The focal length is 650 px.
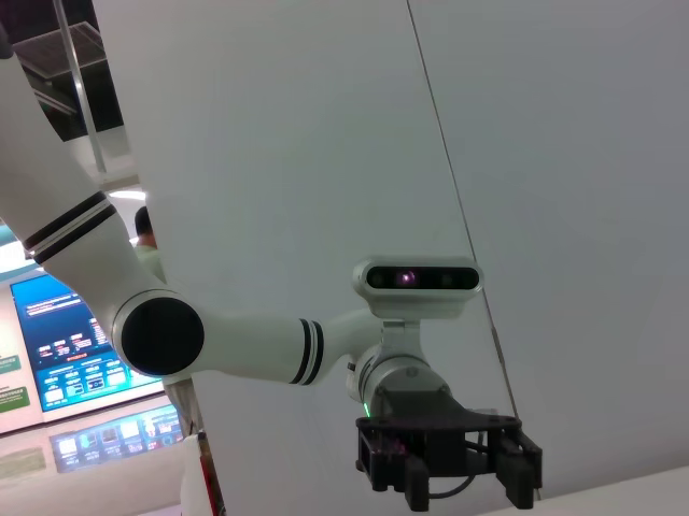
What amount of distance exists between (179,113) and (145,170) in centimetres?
8.7

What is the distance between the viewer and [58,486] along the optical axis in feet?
12.881

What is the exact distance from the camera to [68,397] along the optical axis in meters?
5.143

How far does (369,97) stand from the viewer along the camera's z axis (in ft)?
2.747

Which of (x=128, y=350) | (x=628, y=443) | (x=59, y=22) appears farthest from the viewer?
(x=59, y=22)

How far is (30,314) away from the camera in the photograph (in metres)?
5.200

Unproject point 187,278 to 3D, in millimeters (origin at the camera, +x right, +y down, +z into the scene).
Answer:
(-213, 24, 847)

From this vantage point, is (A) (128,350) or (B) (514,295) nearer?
(A) (128,350)

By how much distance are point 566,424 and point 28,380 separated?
533.7 centimetres

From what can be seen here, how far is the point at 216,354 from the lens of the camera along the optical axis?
519mm

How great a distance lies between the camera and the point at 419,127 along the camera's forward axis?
829 mm

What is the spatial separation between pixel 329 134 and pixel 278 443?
0.401m

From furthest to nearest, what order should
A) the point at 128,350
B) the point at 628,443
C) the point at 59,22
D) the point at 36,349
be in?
the point at 36,349 → the point at 59,22 → the point at 628,443 → the point at 128,350

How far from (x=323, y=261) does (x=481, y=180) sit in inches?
8.83

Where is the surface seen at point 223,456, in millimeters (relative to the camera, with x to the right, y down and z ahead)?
(-165, 251, 841)

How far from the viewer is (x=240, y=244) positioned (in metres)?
0.841

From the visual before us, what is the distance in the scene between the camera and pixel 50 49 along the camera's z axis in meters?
4.185

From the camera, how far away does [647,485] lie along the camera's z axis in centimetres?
75.4

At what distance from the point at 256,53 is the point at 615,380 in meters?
0.609

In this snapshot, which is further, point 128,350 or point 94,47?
point 94,47

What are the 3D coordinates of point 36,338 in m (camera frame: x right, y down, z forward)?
(-2.490, 0.611, 5.190)

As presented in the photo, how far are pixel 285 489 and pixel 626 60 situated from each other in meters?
0.678

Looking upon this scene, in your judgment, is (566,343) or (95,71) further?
(95,71)
